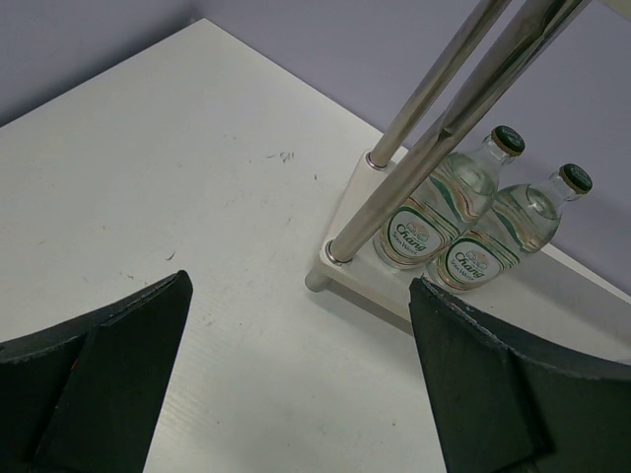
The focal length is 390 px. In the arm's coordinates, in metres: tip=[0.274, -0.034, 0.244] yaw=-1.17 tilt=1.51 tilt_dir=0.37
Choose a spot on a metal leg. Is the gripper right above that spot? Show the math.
Metal leg: pixel (539, 20)
Spot straight below the gripper: (197, 405)
Gap right in the image ≈ 0.090 m
Gap up in the image ≈ 0.127 m
Image right, in the arm's axes = (cos(yaw), sin(yaw)) = (cos(-1.17), sin(-1.17)) = (0.390, -0.921)
Image up, in the arm's axes = (-sin(yaw), cos(yaw)) = (0.921, 0.390)
Move = gap right × image right + gap up × image up = 0.090 × (0.390, -0.921) + 0.127 × (0.921, 0.390) = (0.152, -0.033) m
Target = tip + move = (0.274, -0.034) + (0.152, -0.033) = (0.426, -0.067) m
Distance to move = √(0.152² + (-0.033)²) = 0.156 m
Lined up (within 0.02 m)? 0.156 ≥ 0.02, so no
